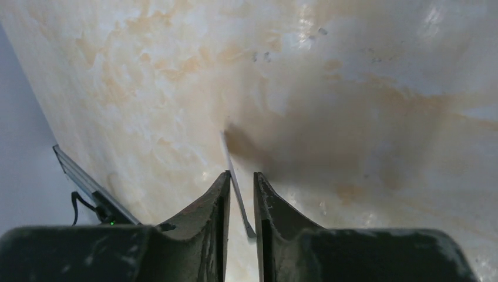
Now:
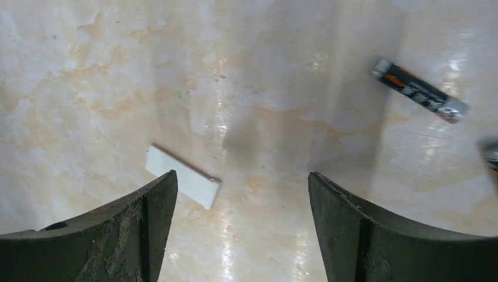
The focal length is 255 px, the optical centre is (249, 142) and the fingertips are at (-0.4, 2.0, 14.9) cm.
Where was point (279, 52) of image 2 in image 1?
out of view
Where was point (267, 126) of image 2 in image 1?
[388, 119]
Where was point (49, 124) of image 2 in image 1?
[120, 81]
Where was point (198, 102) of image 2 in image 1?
[280, 69]
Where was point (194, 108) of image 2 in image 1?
[273, 77]
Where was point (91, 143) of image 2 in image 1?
[156, 106]
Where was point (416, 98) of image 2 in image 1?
out of view
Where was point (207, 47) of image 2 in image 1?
out of view
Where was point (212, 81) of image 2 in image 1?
[306, 38]
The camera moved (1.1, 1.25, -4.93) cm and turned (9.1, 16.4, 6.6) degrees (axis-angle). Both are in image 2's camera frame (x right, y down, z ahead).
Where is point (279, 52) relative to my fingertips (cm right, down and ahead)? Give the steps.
Same point in image 1: out of view, so can't triangulate
Depth: about 13.5 cm
Right of the camera = (x - centre x) * depth / focal length = (279 - 249) * 13.5 / 255 = 1.6 cm
Down from the camera = (y - centre y) * depth / focal length = (52 - 142) * 13.5 / 255 = -4.8 cm
From the fingertips = (right, down, depth) - fingertips = (1.6, -4.8, 13.5) - (-0.4, 2.0, 14.9) = (2.0, -6.8, -1.4) cm
Between the fingers? no
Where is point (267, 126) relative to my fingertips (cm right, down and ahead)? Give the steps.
Same point in image 1: (388, 119)
Lens distortion: small
Without the rotation = (388, 119) rotated by (-9.1, -16.4, -6.6) degrees = (303, 150)
Shift in x = 303 - 267 = 36 px
Pixels from centre = 303 - 249 = 54 px
Depth = (focal length * move right - pixels from centre * move ahead) / shift = (255 * 1.1 - 54 * (-4.93)) / 36 = (280.5 - (-266.22)) / 36 = 546.72 / 36 = 15.2 cm
Right of the camera = (x - centre x) * depth / focal length = (267 - 249) * 15.2 / 255 = 1.1 cm
Down from the camera = (y - centre y) * depth / focal length = (126 - 142) * 15.2 / 255 = -1.0 cm
From the fingertips = (right, down, depth) - fingertips = (1.1, -1.0, 15.2) - (-0.4, 2.0, 14.9) = (1.5, -3.0, 0.3) cm
Between the fingers? no
